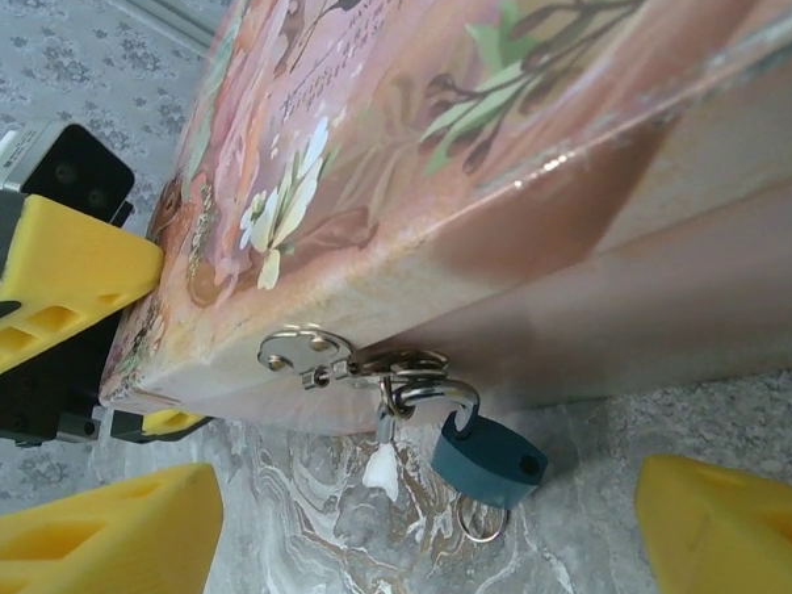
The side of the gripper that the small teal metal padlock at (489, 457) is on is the right.
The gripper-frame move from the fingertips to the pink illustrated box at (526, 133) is 1 cm right, 6 cm up and 2 cm back.
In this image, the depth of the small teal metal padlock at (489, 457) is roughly 12 cm.
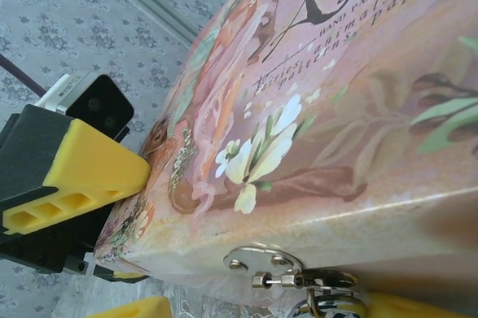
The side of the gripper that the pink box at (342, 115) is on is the right.
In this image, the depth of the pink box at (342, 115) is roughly 6 cm.
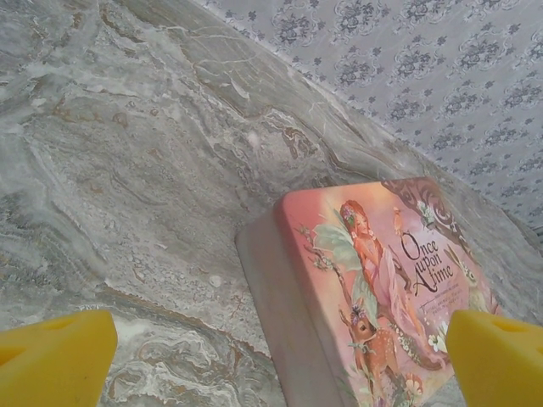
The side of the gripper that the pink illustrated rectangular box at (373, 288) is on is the right.
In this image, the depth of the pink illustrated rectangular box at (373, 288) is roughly 26 cm.
